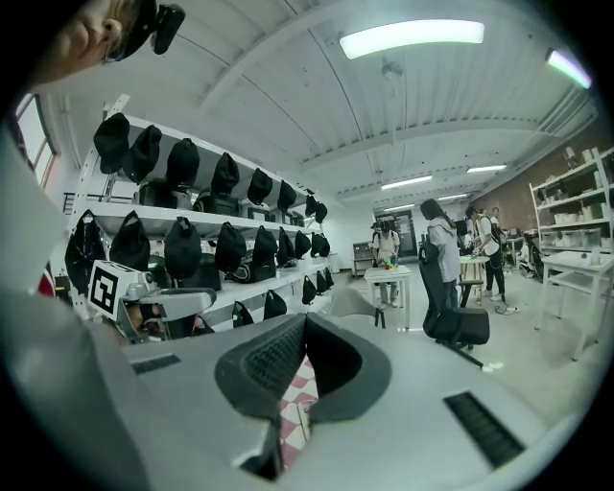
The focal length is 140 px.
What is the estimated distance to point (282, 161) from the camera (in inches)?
93.28

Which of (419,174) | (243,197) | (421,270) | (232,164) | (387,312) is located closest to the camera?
(232,164)

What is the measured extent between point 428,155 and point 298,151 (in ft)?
8.979

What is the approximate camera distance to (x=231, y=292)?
2.409 feet

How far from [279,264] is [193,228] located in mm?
648

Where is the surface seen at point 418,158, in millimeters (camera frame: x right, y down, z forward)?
(2447, -1833, 2391)

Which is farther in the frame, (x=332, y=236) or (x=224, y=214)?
(x=332, y=236)

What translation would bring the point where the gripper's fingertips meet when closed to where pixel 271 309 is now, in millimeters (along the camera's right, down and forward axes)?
(-203, 348, 714)

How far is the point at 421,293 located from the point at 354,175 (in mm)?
3101

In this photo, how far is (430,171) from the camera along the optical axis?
9.400 feet

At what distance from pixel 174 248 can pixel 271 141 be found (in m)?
2.137

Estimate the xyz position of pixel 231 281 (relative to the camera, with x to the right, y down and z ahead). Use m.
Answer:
(-0.600, 0.310, 1.082)

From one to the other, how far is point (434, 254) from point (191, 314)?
153.4 centimetres

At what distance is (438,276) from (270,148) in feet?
8.796

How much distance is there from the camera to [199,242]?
0.506 meters

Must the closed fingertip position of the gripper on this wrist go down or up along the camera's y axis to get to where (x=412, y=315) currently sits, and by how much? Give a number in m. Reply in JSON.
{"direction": "down", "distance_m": 1.094}

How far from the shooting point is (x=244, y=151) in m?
1.982

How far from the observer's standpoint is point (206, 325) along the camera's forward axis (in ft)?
1.631

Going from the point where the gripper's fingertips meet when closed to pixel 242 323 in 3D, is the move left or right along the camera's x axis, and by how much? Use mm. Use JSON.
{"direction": "left", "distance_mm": 319}

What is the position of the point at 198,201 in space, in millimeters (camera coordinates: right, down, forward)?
(-682, -264, 778)

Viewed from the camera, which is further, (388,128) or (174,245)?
(388,128)

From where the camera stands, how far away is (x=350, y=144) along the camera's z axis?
6.849 feet

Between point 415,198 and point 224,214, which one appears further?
point 415,198

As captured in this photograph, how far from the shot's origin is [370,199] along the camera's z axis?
4.584 meters

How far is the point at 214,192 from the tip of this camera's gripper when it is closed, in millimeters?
799

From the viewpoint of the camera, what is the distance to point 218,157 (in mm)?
717

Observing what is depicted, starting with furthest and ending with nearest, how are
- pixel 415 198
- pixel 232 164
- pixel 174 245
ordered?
pixel 415 198 > pixel 232 164 > pixel 174 245
